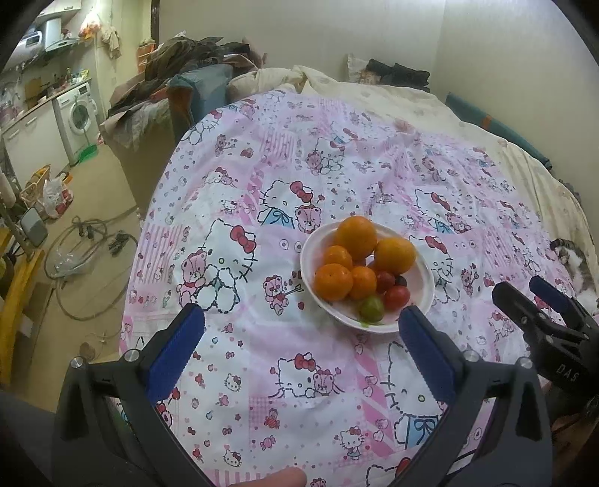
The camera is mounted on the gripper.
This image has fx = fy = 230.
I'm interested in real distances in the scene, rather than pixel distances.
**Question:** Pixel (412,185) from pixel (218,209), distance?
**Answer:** approximately 0.430 m

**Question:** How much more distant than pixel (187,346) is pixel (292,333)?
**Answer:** approximately 0.164 m

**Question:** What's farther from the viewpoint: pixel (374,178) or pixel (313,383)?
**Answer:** pixel (374,178)

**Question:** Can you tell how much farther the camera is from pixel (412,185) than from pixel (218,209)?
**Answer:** approximately 0.159 m

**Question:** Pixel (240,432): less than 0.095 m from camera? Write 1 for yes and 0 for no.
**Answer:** 0

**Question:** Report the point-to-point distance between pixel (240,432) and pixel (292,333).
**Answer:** approximately 0.127 m

